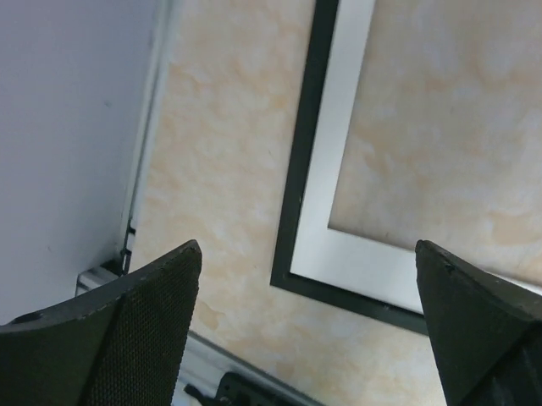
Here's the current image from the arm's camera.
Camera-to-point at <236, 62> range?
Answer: Roughly 31.9 cm.
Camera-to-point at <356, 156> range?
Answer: Roughly 29.7 cm.
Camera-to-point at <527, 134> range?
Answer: Roughly 24.3 cm.
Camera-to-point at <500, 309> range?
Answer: Roughly 7.8 cm.
